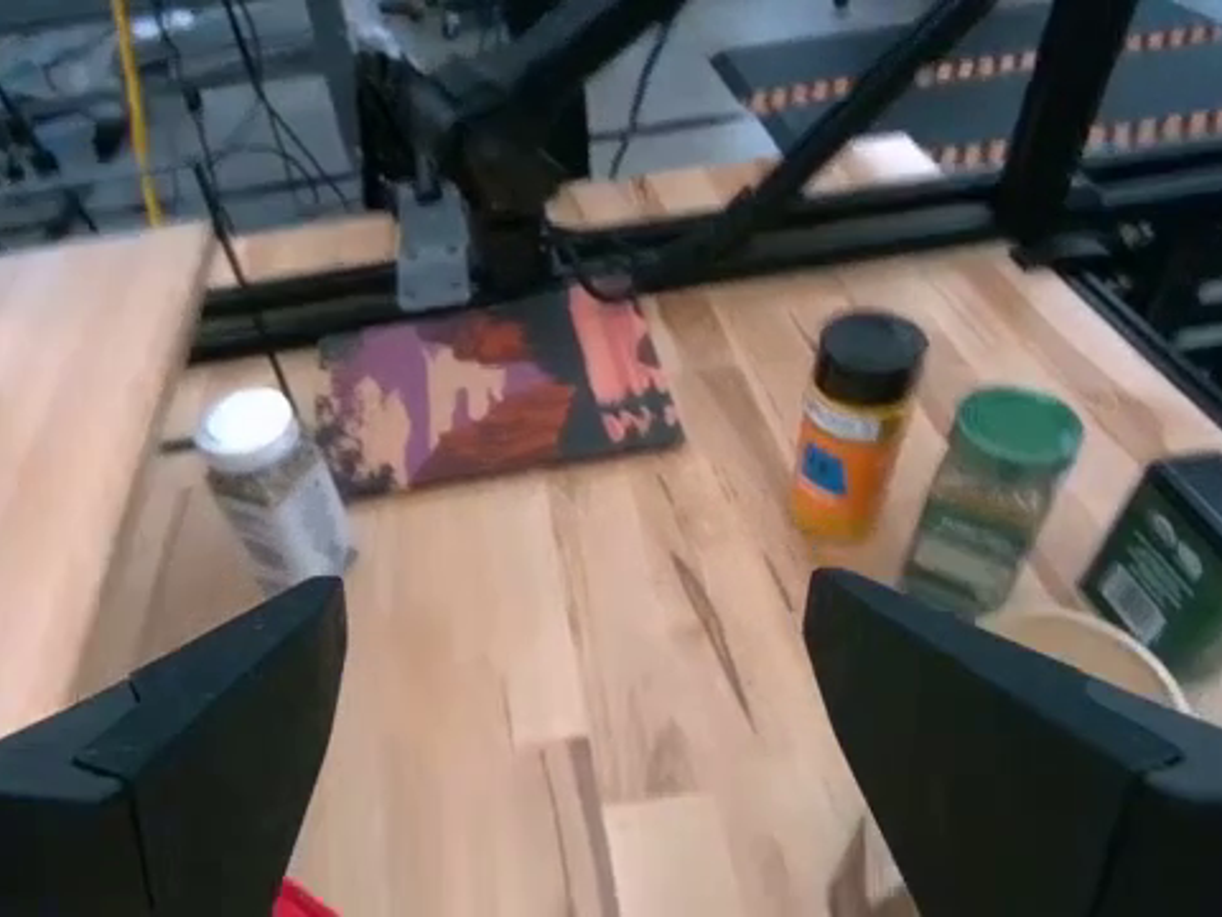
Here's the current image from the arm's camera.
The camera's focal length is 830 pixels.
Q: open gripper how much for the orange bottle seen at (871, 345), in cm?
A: 4.1 centimeters
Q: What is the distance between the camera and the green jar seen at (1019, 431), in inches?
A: 12.2 inches
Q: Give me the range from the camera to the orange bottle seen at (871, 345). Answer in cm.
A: 34.9 centimeters
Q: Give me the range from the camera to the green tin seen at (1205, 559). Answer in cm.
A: 30.5 centimeters
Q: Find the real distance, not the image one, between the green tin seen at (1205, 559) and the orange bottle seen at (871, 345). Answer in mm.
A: 144 millimeters
